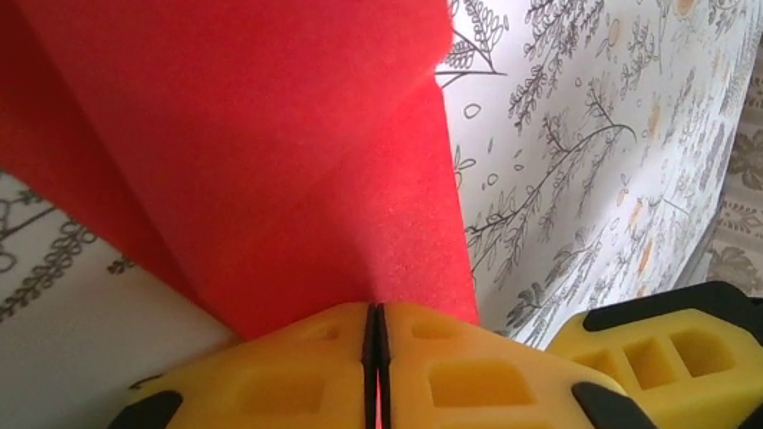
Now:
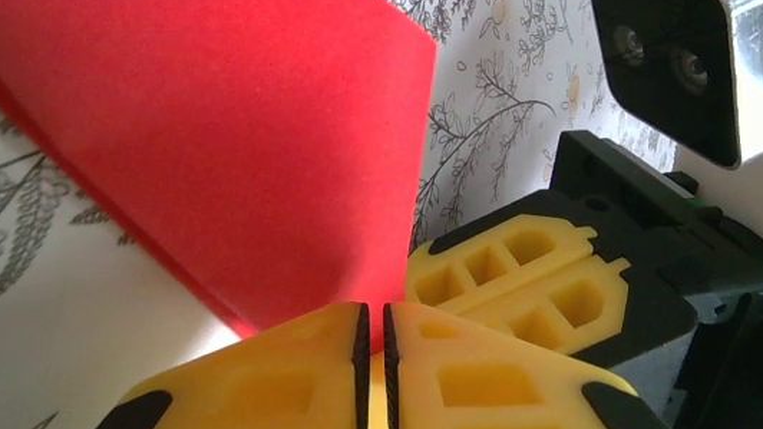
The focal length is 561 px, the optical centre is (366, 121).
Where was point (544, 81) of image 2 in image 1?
[634, 107]
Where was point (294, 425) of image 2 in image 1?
on the gripper
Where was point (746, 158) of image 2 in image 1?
out of view
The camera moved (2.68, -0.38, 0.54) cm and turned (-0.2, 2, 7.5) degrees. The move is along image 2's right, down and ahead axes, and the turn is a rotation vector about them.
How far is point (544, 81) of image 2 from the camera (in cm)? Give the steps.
Match in image 1: (634, 107)
Lens distortion: small
Corrected for the turn = (634, 107) rotated by (0.2, -2, -7.5) degrees = (606, 72)
Disparity in x = 606 − 544 = 62 px
Pixels from centre = 606 − 366 = 240 px
Depth = (focal length × move right − pixels from centre × move ahead) / disparity = (561 × 2.68 − 240 × 0.54) / 62 = (1503.48 − 129.6) / 62 = 1373.88 / 62 = 22.2 cm
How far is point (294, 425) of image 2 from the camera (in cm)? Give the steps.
Match in image 1: it moves with the camera, so can't triangulate
Estimated depth ≈ 5.8 cm
